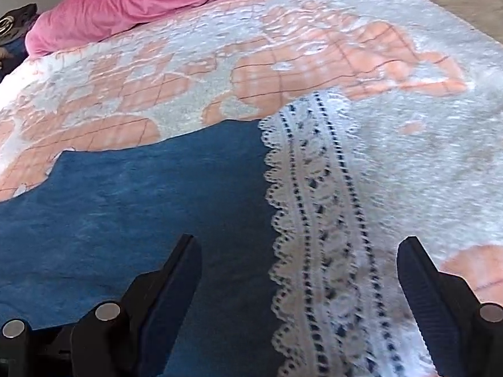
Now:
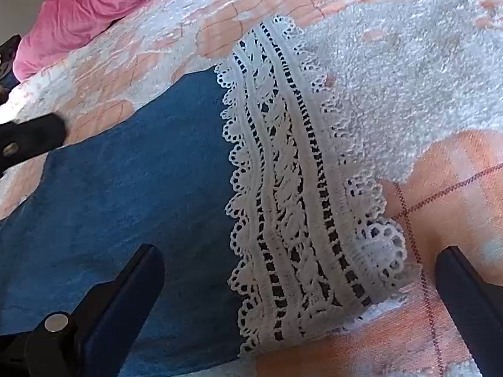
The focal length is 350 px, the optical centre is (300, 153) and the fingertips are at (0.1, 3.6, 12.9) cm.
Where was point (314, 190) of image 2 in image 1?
[366, 281]
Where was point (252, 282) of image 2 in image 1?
[296, 347]
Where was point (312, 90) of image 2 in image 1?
[363, 180]
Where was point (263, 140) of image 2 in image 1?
[309, 215]
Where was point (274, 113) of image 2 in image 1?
[322, 192]
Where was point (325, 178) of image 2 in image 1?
[377, 272]
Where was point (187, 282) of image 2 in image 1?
[225, 333]
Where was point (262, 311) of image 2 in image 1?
[305, 373]
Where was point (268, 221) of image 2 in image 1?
[316, 296]
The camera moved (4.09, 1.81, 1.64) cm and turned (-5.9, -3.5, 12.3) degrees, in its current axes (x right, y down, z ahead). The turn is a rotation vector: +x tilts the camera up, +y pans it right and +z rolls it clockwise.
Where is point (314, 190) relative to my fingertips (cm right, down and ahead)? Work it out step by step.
Match in image 1: (366, 281)
Lens distortion: small
Without the rotation = (366, 281) rotated by (5.9, 3.5, -12.3) degrees = (408, 225)
Disparity in x = 408 - 314 = 94 px
Pixels from centre = 408 - 300 = 108 px
Depth = (focal length * move right - pixels from centre * move ahead) / disparity = (350 * 4.09 - 108 * 1.64) / 94 = (1431.5 - 177.12) / 94 = 1254.38 / 94 = 13.3 cm
Right of the camera = (x - centre x) * depth / focal length = (314 - 300) * 13.3 / 350 = 0.5 cm
Down from the camera = (y - centre y) * depth / focal length = (190 - 153) * 13.3 / 350 = 1.4 cm
From the fingertips = (right, down, depth) - fingertips = (0.5, 1.4, 13.3) - (0.1, 3.6, 12.9) = (0.4, -2.2, 0.4) cm
Between the fingers? no
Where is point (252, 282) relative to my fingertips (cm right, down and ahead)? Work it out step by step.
Match in image 1: (296, 347)
Lens distortion: large, but it has little effect on this depth
Without the rotation = (296, 347) rotated by (5.9, 3.5, -12.3) degrees = (353, 298)
Disparity in x = 353 - 252 = 101 px
Pixels from centre = 353 - 300 = 53 px
Depth = (focal length * move right - pixels from centre * move ahead) / disparity = (350 * 4.09 - 53 * 1.64) / 101 = (1431.5 - 86.92) / 101 = 1344.58 / 101 = 13.3 cm
Right of the camera ≈ -1.9 cm
Down from the camera ≈ 5.2 cm
From the fingertips = (right, down, depth) - fingertips = (-1.9, 5.2, 13.3) - (0.1, 3.6, 12.9) = (-2.0, 1.6, 0.4) cm
Between the fingers? maybe
